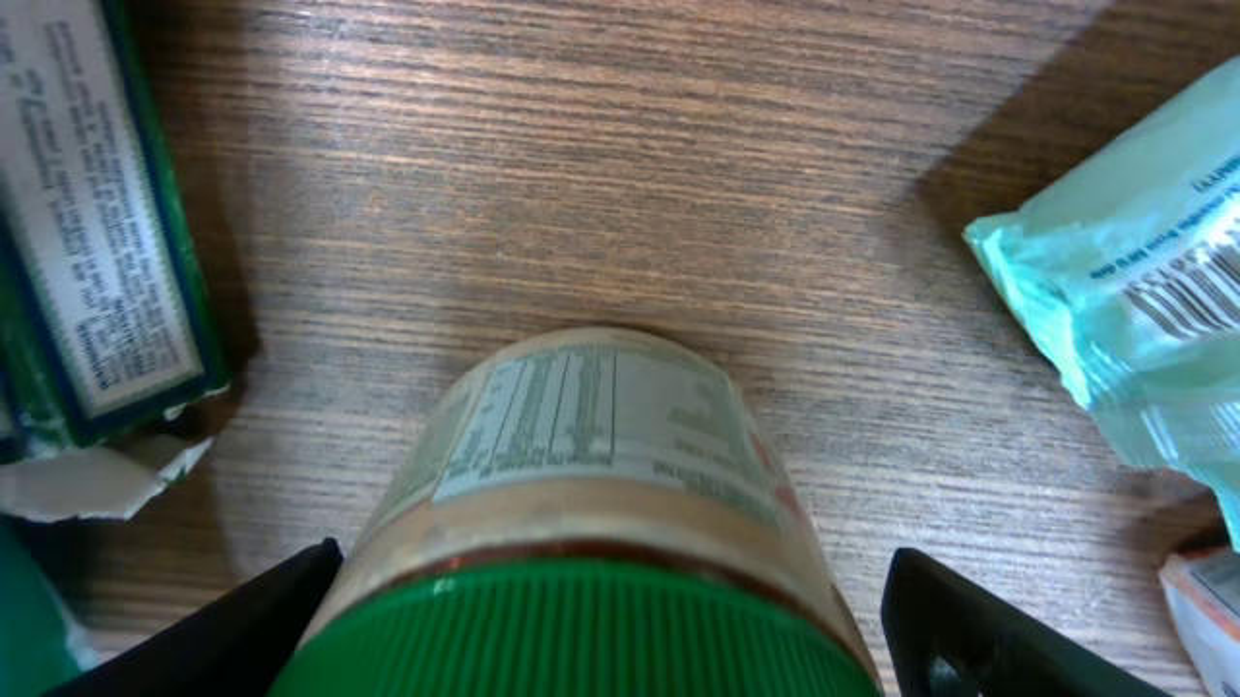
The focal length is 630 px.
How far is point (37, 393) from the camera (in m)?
0.085
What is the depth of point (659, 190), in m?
0.102
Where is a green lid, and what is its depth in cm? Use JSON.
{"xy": [566, 626], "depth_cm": 5.1}
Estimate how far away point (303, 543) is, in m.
0.130
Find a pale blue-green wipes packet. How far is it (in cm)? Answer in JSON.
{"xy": [1109, 260], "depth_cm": 8.5}
